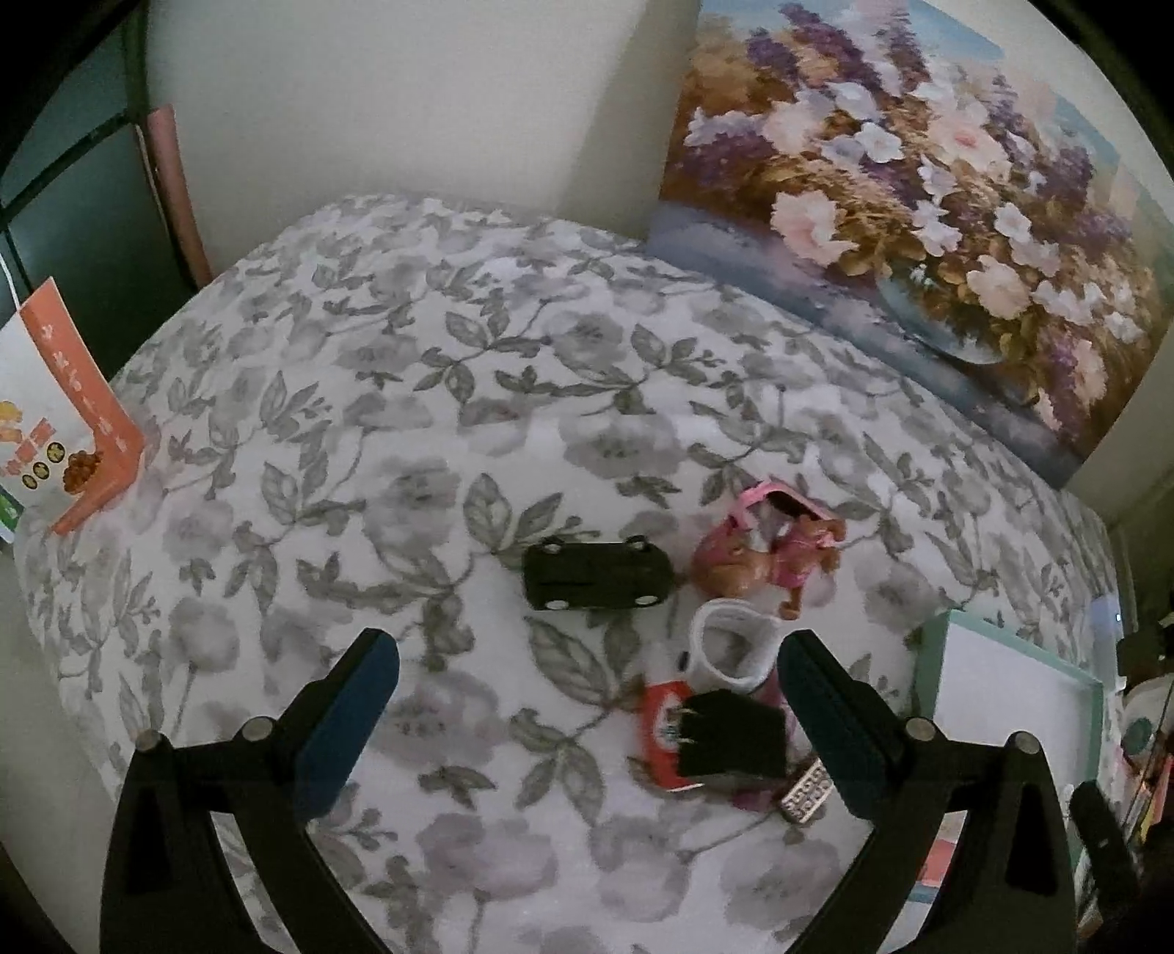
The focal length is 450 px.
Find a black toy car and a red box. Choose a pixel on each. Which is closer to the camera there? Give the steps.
Black toy car: at (599, 577), depth ≈ 21.6 cm
Red box: at (661, 734), depth ≈ 18.7 cm
Compare the depths: 18.7 < 21.6
Closer: red box
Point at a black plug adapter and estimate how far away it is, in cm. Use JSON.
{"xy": [727, 742], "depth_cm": 15.7}
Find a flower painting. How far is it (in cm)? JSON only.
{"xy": [918, 221], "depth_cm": 26.4}
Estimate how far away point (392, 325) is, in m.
0.337
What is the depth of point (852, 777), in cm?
6.5
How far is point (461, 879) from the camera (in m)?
0.153
